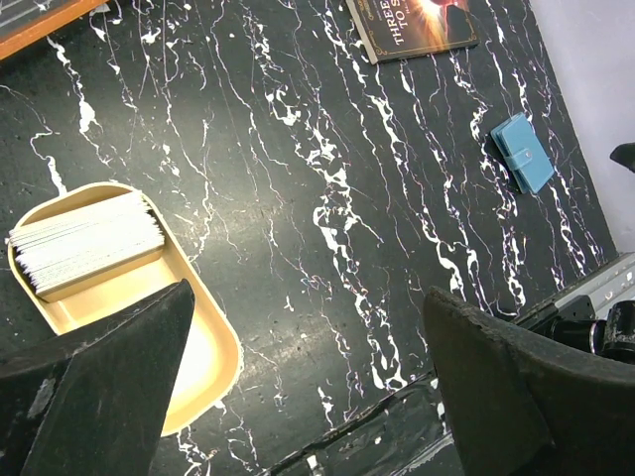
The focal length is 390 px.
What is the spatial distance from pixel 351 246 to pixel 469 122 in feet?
0.900

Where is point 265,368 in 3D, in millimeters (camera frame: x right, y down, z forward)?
(-42, 119, 361)

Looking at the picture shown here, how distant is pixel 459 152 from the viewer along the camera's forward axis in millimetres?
522

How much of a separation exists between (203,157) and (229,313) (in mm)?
149

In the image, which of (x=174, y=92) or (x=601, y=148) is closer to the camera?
(x=174, y=92)

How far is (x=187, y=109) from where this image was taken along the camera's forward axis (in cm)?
36.7

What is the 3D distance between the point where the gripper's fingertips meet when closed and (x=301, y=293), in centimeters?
24.2

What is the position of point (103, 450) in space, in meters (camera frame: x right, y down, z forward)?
(-0.047, 0.048, 0.087)

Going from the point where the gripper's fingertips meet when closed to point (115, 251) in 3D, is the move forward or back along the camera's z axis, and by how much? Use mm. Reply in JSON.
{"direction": "forward", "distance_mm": 119}

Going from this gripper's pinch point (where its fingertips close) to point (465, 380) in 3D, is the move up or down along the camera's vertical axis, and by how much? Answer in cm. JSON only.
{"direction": "down", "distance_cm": 2.0}

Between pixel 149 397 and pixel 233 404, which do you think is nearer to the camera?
pixel 149 397

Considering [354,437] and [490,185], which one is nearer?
[354,437]

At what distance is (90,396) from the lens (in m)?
0.082

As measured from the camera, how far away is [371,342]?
415mm

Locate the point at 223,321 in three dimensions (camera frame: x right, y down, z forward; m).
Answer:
(-0.069, 0.064, 0.309)

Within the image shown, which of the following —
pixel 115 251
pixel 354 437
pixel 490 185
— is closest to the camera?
pixel 115 251

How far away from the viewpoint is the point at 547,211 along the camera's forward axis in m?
0.587

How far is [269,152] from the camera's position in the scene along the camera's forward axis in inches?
15.67

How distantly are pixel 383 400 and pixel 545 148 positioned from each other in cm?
47.7

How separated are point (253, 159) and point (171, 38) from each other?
139mm

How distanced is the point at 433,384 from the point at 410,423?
2.06 inches

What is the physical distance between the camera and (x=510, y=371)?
83 millimetres

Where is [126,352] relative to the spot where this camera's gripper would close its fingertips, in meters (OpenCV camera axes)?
(-0.045, 0.009, -0.051)

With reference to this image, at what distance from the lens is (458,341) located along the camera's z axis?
0.112m

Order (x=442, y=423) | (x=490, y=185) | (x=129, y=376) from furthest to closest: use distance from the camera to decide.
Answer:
(x=490, y=185) → (x=442, y=423) → (x=129, y=376)

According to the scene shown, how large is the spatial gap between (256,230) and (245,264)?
1.37 inches

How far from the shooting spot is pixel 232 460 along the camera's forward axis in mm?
335
